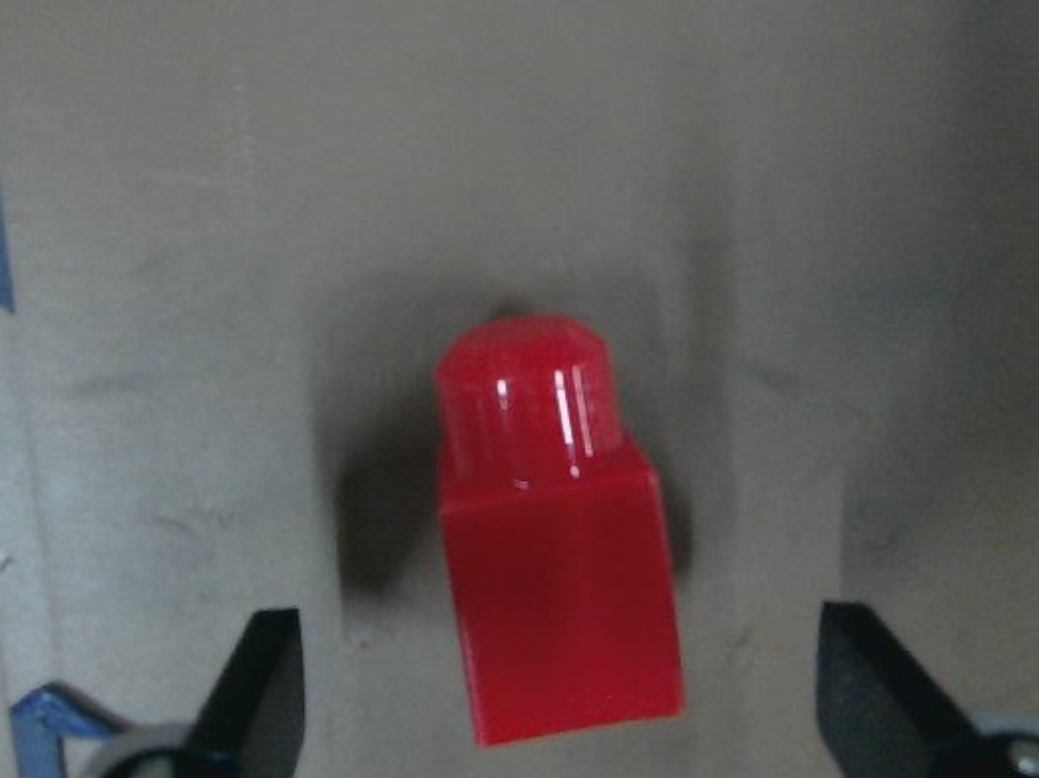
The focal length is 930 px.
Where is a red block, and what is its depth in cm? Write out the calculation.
Pixel: (552, 520)
Endpoints: (444, 541), (660, 506)
Apparent size = sqrt((660 - 444)**2 + (541 - 506)**2) = 219 px
Real size ~ 3.1 cm
Depth = focal length * real size / apparent size = 930 * 3.1 / 219 = 13.2 cm
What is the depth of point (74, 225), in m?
0.152
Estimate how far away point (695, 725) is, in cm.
17.1
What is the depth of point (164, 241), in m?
0.153
